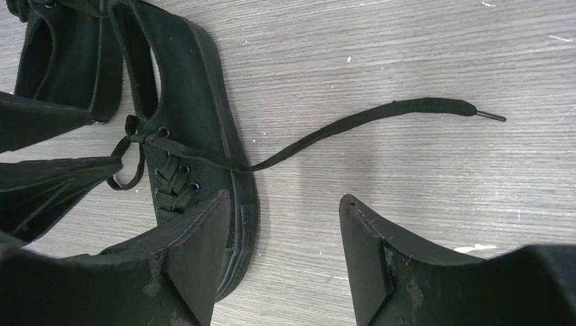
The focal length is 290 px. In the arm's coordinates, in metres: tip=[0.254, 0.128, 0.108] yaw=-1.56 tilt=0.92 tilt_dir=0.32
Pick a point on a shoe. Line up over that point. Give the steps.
Shoe: at (181, 127)
Spot straight below the gripper: (329, 182)
Error right in the picture ~ -0.105 m
Error up in the picture ~ 0.043 m
Picture right, in the arm's axes = (cos(yaw), sin(yaw)) = (cos(-1.56), sin(-1.56)) = (0.011, -1.000)
Picture up, in the arm's axes = (-sin(yaw), cos(yaw)) = (1.000, 0.011)
Move = error right * picture right + error up * picture up = -0.105 * (0.011, -1.000) + 0.043 * (1.000, 0.011) = (0.042, 0.105) m
Goal = tip + move = (0.254, 0.128) + (0.042, 0.105) = (0.296, 0.233) m
Length of the move = sqrt(0.042**2 + 0.105**2) = 0.113 m
Lined up before moving (within 0.02 m)? 0.113 >= 0.02, so no
